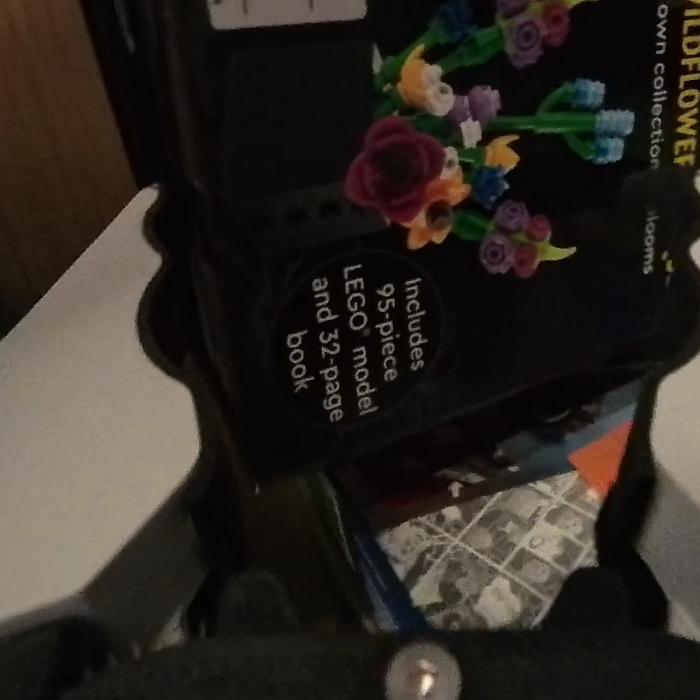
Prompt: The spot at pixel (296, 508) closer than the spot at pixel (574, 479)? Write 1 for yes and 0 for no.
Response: 0

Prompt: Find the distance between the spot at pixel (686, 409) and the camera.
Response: 7.6 cm.

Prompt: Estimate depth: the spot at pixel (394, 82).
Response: 10.2 cm.

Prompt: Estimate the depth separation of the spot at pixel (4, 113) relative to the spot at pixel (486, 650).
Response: 12.8 cm.

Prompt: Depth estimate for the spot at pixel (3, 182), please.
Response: 19.3 cm.

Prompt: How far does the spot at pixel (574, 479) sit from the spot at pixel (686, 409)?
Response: 8.3 cm.

